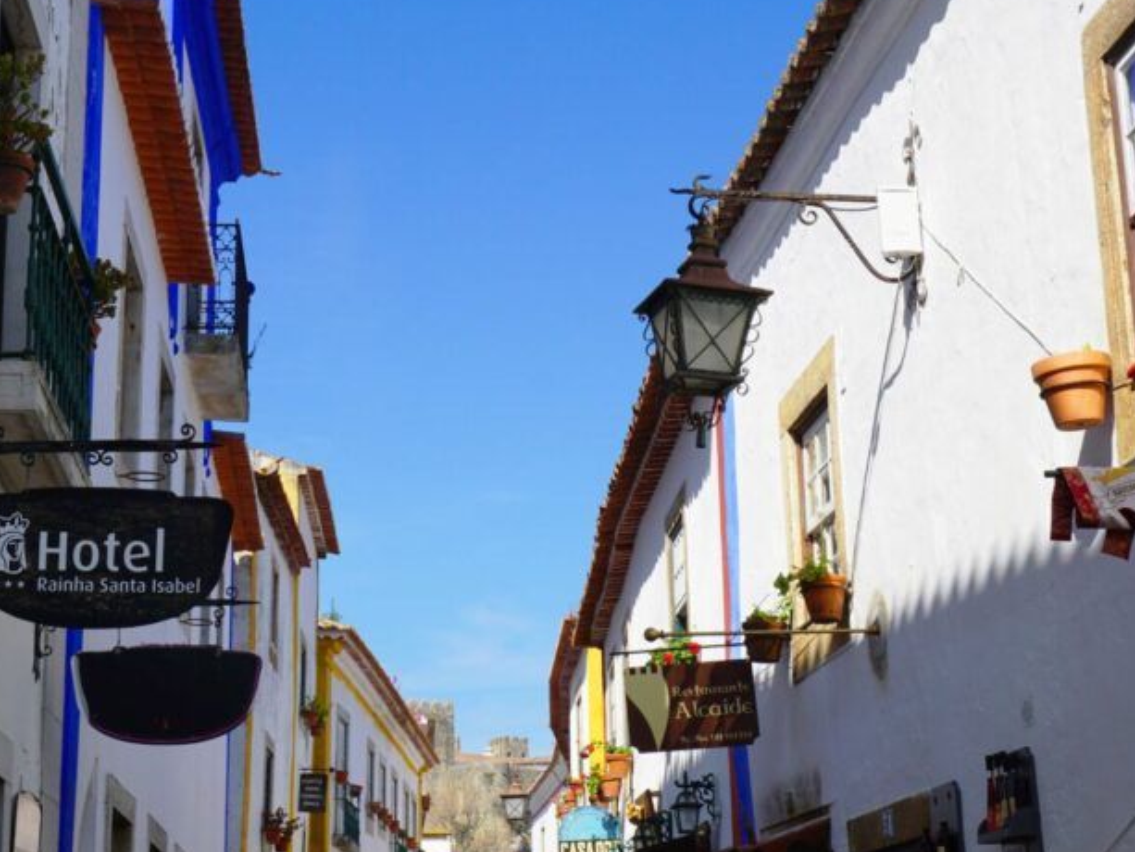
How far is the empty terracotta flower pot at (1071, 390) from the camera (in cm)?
677.7
